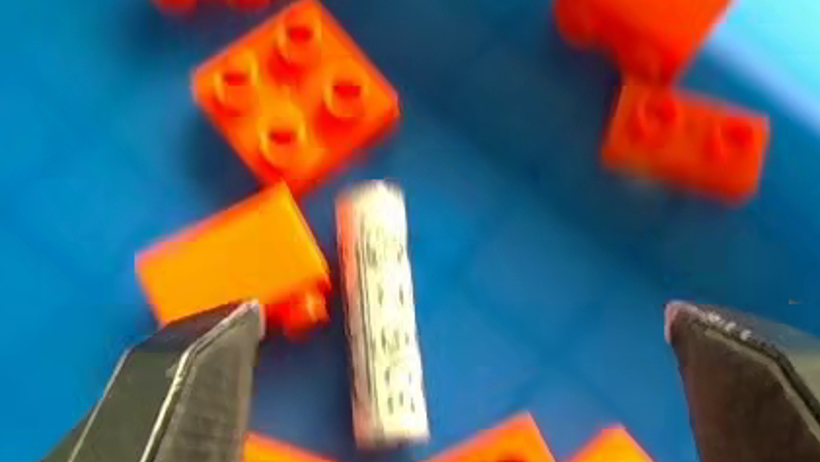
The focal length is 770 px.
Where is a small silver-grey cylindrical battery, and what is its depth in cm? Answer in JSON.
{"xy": [378, 291], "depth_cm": 14.4}
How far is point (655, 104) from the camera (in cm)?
15.8
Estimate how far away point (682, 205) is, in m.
0.160
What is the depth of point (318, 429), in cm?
14.8
